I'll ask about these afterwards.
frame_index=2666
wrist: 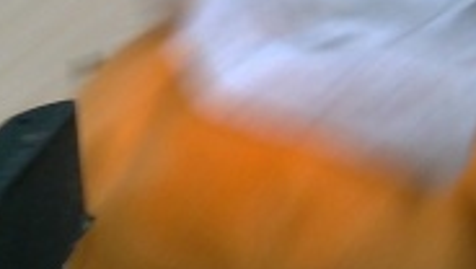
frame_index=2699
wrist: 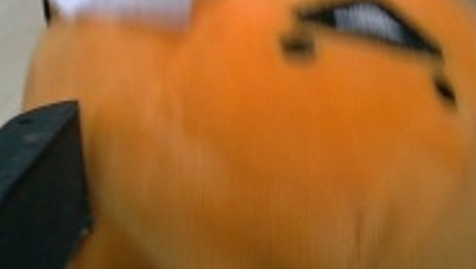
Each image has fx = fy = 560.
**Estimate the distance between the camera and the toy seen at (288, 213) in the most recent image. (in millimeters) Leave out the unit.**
95

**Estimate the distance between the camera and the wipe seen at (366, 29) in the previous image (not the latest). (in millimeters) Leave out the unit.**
109

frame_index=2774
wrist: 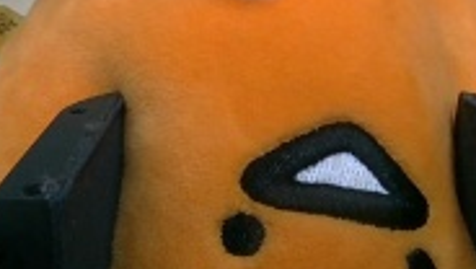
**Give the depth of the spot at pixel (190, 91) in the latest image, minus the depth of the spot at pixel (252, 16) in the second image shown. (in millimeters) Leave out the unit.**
-23

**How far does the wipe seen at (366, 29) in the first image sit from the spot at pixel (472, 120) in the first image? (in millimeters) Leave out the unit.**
28

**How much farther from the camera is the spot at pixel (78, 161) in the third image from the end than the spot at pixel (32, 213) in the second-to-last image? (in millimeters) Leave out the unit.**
20

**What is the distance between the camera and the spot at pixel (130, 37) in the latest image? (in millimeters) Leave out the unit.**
88

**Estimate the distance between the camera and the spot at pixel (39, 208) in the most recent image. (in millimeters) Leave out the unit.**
63

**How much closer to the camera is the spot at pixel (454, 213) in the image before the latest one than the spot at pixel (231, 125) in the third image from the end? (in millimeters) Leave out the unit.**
23

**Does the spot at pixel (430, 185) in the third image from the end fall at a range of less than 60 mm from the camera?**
Nope

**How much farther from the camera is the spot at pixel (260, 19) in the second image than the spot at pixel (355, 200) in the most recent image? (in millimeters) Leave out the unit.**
24

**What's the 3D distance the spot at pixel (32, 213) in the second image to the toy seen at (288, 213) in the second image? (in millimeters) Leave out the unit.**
41

